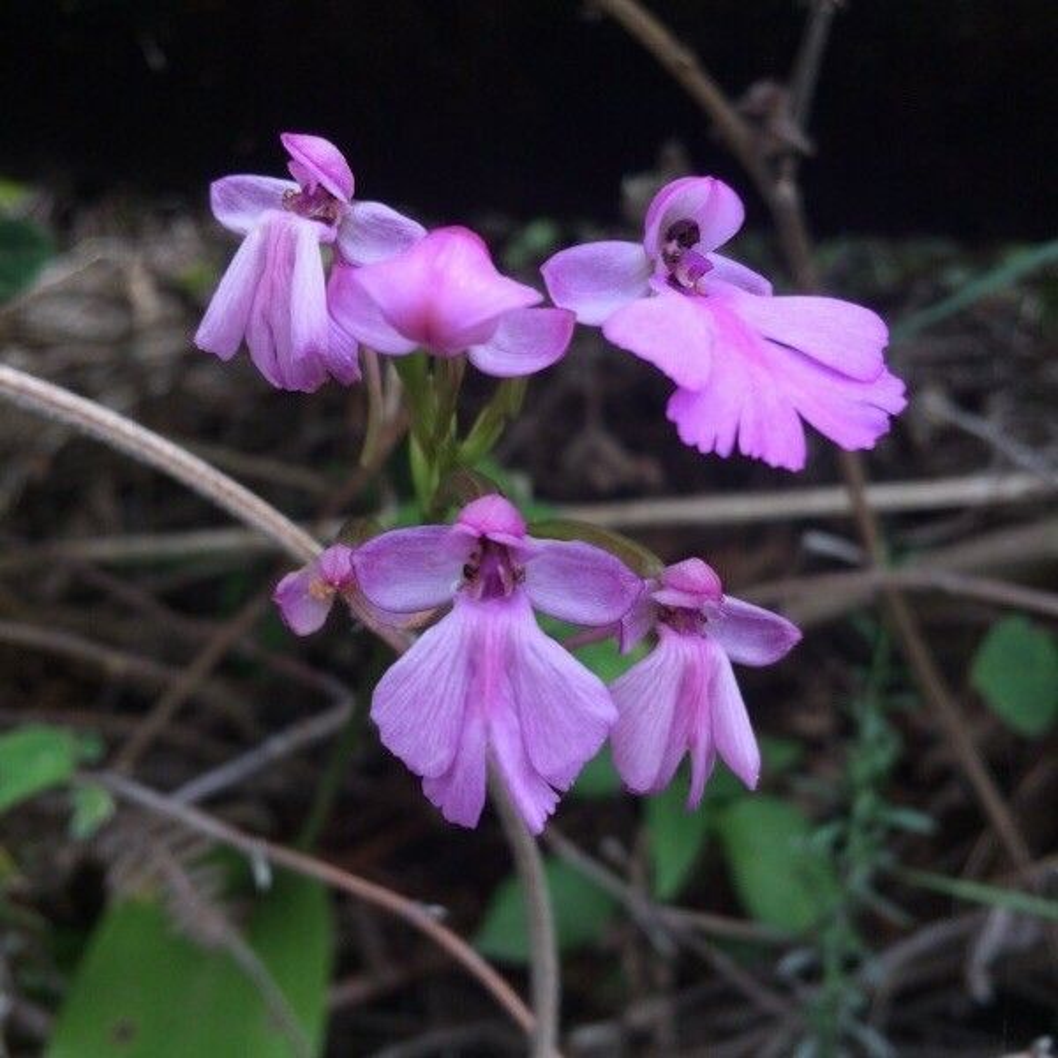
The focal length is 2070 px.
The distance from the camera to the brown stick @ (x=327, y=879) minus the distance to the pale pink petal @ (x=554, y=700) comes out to 8.0 cm.
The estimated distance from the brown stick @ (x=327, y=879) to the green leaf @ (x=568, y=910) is 6.3 cm.
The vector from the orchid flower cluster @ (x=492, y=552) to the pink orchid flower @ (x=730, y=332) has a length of 3.1 cm.
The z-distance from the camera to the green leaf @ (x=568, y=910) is 32.3 cm.
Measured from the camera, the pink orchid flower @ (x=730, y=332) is 20.0 cm away.
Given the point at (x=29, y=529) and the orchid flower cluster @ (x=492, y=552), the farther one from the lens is the point at (x=29, y=529).
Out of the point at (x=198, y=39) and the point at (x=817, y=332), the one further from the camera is the point at (x=198, y=39).
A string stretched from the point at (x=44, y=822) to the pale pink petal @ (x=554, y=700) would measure 16.1 cm.
